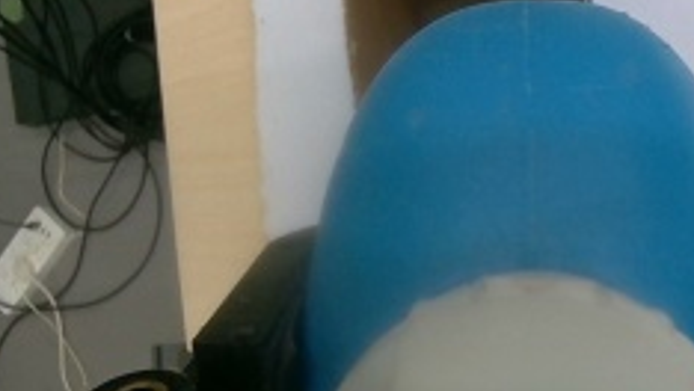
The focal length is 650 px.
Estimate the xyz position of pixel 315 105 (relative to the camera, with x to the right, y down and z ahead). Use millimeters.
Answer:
(-20, -63, 463)

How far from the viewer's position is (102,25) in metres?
1.320

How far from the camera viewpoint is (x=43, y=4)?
136.7cm

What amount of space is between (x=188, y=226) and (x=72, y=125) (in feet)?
3.167

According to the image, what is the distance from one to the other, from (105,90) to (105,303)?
1.356 ft

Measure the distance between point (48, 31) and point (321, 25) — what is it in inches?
42.13

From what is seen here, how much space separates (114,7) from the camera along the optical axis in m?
1.313

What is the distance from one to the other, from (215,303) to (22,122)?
106.4 centimetres

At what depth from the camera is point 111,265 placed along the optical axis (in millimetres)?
1337

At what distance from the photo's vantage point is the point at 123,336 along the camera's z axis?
1.326 metres

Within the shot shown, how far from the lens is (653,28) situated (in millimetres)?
381

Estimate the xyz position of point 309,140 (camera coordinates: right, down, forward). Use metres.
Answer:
(-0.024, -0.038, 0.464)

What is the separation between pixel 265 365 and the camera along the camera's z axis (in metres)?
0.072

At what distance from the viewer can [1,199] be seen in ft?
4.695

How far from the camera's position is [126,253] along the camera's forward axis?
1.326 m

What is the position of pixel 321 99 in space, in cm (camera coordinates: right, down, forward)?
(-1.5, -6.7, 46.1)
